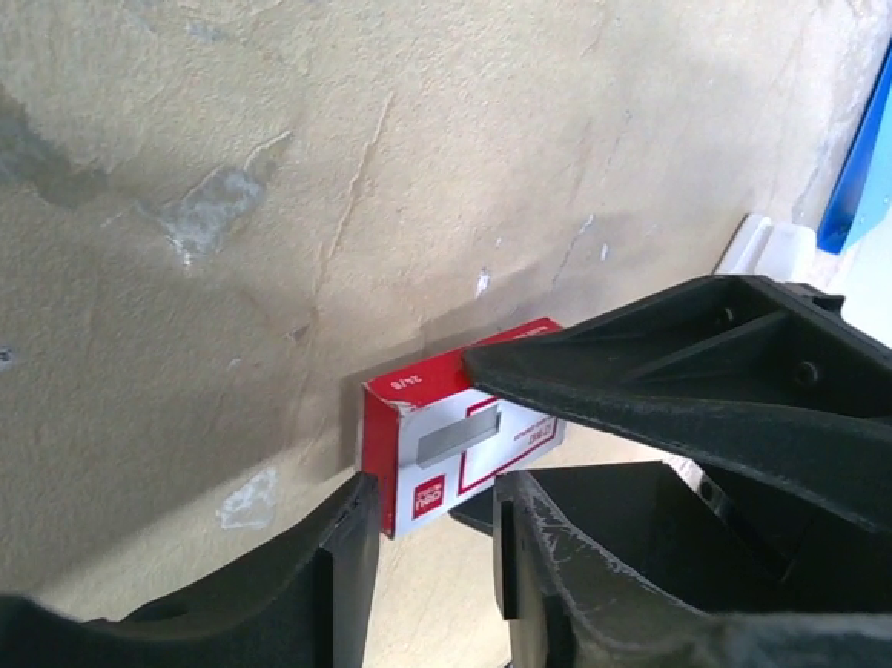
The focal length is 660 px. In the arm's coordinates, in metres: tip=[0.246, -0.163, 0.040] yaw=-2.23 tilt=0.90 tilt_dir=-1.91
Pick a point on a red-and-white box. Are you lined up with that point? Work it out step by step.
Red-and-white box: at (449, 436)
Going straight down, the gripper lands at: (344, 425)
Error right in the image ≈ 0.010 m
Error up in the image ≈ 0.004 m
Image right, in the arm's axes = (cos(yaw), sin(yaw)) = (cos(-2.23), sin(-2.23)) = (-0.612, -0.790)
Image up, in the arm's axes = (-sin(yaw), cos(yaw)) = (0.790, -0.612)
Move = error right * image right + error up * image up = 0.010 * (-0.612, -0.790) + 0.004 * (0.790, -0.612) = (-0.003, -0.010) m
Goal = tip + move = (0.246, -0.163) + (-0.003, -0.010) = (0.243, -0.173) m
Length of the move = sqrt((-0.003)^2 + (-0.010)^2) = 0.010 m
Lined up (within 0.02 m)? 0.010 < 0.02, so yes
